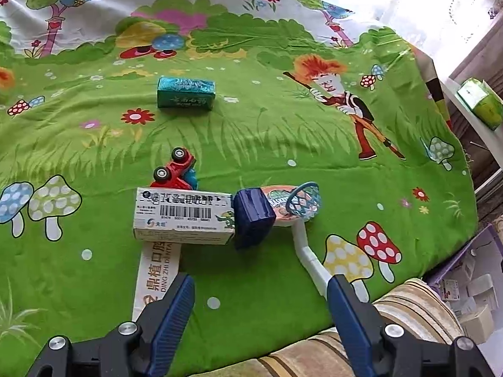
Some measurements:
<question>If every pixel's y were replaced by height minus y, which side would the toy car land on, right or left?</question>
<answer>Left</answer>
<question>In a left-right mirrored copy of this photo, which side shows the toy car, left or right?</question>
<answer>Right</answer>
